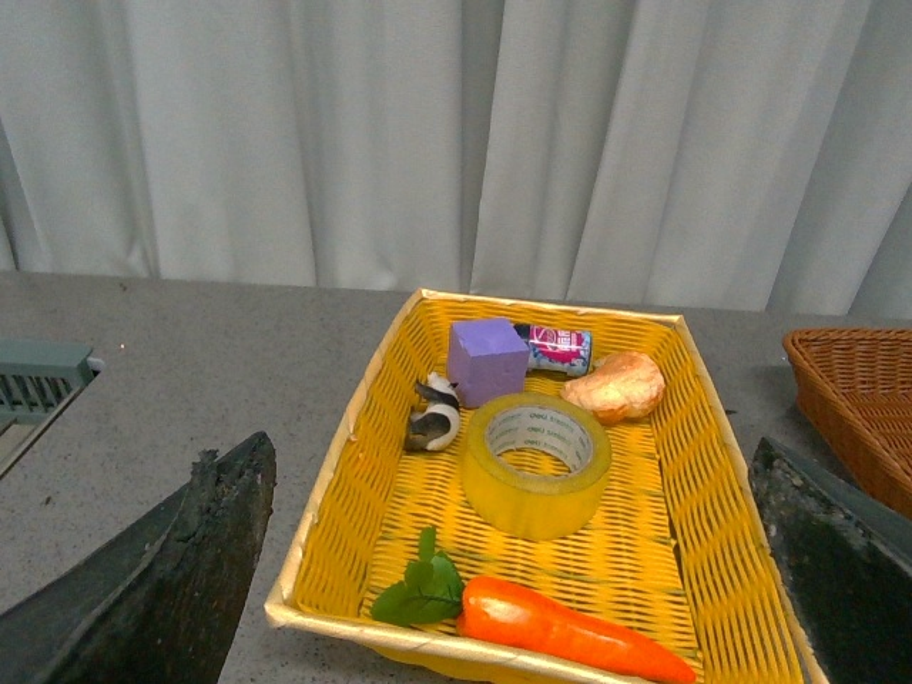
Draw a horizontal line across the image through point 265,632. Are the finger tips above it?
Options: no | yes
yes
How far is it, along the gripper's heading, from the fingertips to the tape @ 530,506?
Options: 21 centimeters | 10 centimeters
21 centimeters
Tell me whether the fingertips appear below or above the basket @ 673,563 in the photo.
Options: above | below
above
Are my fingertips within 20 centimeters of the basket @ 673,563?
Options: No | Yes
No
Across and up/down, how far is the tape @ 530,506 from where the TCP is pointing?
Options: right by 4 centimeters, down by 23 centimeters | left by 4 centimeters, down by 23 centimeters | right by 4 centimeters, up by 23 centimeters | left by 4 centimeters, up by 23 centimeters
right by 4 centimeters, down by 23 centimeters
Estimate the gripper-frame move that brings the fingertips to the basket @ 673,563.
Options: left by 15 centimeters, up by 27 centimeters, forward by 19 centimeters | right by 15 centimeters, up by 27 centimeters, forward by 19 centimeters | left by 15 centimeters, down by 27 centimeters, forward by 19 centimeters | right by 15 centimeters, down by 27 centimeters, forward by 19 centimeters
right by 15 centimeters, down by 27 centimeters, forward by 19 centimeters
